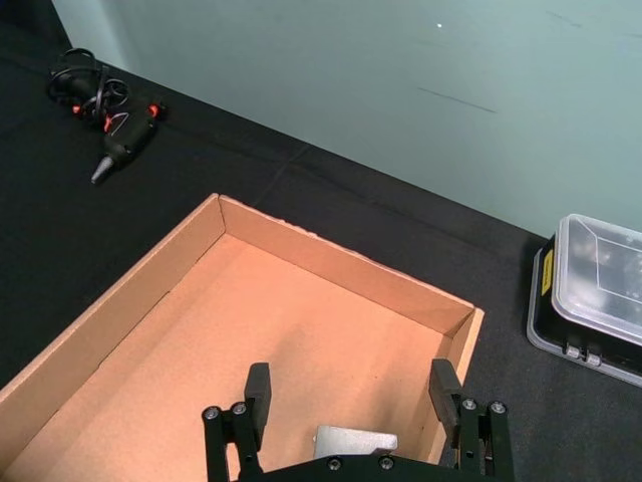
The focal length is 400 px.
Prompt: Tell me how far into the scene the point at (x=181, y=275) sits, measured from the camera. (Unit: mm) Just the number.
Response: 284

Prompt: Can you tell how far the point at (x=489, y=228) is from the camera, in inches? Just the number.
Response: 13.4

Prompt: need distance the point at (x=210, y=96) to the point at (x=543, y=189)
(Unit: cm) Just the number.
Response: 67.0

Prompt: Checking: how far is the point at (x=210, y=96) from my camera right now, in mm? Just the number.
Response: 848

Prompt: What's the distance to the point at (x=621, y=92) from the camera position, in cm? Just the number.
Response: 46.4

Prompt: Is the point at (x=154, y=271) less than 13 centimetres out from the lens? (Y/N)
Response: N

